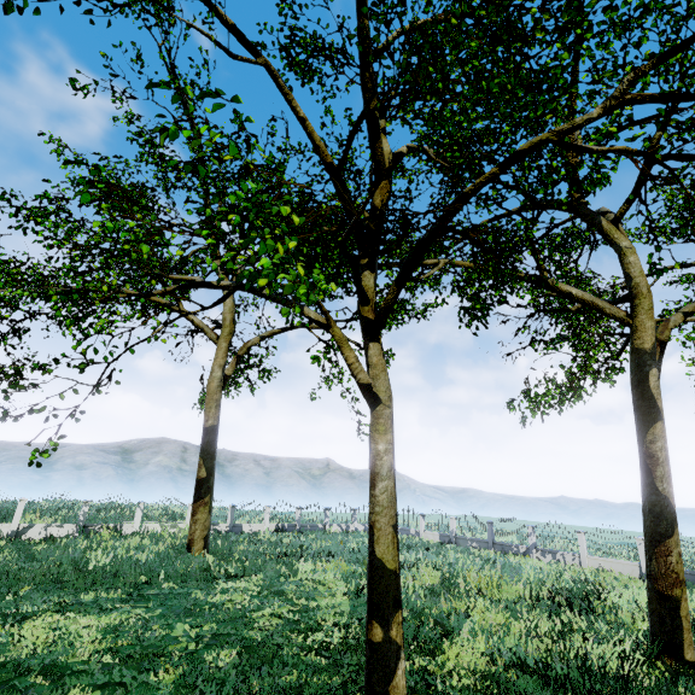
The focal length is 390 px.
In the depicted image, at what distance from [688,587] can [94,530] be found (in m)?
33.3

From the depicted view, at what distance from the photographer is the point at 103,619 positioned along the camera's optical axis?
10.8 metres

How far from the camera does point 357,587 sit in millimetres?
15243

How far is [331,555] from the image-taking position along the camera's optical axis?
879 inches

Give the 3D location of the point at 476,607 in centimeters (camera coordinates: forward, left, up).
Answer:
(1388, -453, -917)

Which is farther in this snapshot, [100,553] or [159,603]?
[100,553]

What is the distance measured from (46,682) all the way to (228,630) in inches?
170

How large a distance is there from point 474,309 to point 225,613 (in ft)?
41.3

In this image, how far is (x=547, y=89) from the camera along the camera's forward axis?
11.4 meters

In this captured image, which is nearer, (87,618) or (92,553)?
(87,618)

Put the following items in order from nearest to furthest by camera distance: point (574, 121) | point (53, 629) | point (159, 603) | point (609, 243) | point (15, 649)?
point (574, 121) → point (15, 649) → point (53, 629) → point (159, 603) → point (609, 243)

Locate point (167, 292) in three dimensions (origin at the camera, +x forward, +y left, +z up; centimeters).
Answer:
(1073, 506, 155)

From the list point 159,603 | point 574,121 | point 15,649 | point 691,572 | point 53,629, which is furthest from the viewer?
point 691,572

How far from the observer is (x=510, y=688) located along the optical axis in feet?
26.7

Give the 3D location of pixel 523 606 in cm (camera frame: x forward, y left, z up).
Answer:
(1419, -632, -931)

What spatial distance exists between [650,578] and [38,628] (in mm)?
16166

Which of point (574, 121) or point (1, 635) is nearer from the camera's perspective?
point (574, 121)

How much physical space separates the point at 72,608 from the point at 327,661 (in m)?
8.22

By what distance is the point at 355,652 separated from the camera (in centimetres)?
972

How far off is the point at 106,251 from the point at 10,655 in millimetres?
11492

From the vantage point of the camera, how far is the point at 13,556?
18117 mm

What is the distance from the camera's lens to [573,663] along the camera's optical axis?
9517 millimetres

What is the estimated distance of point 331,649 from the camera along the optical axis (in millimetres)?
9855
